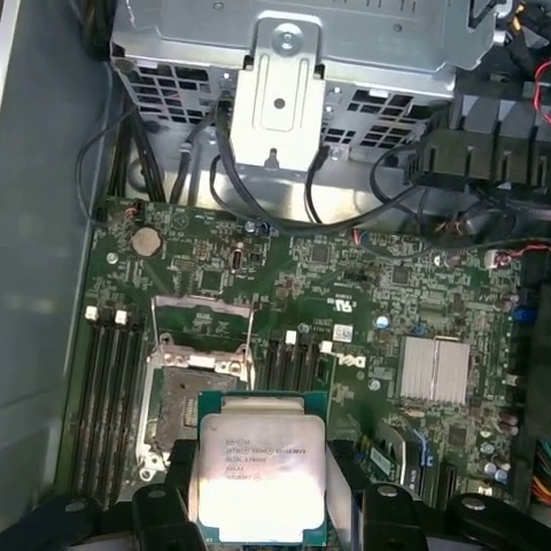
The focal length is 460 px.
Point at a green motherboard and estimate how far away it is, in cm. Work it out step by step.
Pixel: (404, 339)
Endpoints: (76, 347), (508, 397)
Size in the image = √((508 − 76)² + (397 − 347)²) = 435 px
Physical size ≈ 30.4 cm
Distance from the camera = focal length × physical size ÷ size in the image = 460 × 30.4 ÷ 435 = 32.1 cm
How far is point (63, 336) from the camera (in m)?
0.304
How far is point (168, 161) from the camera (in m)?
0.347
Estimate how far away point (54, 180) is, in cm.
25.8
